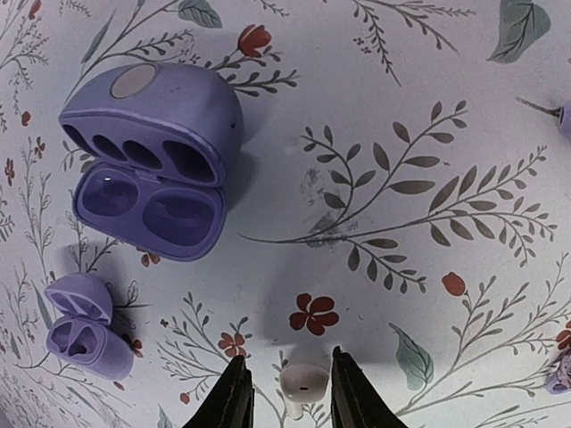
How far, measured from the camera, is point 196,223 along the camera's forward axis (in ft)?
0.289

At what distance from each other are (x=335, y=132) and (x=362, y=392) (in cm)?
7.3

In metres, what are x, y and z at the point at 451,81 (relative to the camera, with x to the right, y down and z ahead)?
(0.049, -0.039, 0.076)

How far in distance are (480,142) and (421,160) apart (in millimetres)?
20

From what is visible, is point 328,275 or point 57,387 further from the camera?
point 57,387

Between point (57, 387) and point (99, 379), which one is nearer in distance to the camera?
point (99, 379)

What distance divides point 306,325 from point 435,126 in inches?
3.03

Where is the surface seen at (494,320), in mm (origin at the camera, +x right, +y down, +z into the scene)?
(72, 37, 83)

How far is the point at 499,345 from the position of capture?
8.4cm

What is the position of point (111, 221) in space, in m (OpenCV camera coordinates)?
(-0.058, 0.003, 0.089)

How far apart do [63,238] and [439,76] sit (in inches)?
6.93

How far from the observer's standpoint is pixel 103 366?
0.098 meters

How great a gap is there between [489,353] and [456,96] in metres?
0.089

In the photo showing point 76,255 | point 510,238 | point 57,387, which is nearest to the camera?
point 510,238

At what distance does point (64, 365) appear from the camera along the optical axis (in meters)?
0.152

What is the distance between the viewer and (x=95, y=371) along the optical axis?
9.7 centimetres

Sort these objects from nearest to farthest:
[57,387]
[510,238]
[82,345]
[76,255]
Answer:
[510,238] → [82,345] → [76,255] → [57,387]

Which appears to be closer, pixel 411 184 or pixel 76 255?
pixel 411 184

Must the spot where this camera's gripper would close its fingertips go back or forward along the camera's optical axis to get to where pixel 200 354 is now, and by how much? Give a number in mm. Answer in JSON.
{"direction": "forward", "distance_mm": 21}

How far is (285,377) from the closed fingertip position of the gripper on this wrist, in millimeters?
6

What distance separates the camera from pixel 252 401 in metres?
0.112

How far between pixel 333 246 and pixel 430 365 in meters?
0.058

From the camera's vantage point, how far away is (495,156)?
0.076 m

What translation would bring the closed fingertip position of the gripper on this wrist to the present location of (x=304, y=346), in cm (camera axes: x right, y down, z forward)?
(0.5, -0.4, 0.9)

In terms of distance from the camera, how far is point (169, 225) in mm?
89

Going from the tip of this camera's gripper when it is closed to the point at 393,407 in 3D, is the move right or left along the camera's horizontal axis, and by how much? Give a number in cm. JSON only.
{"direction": "right", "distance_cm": 4.1}

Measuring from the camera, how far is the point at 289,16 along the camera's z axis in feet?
0.277
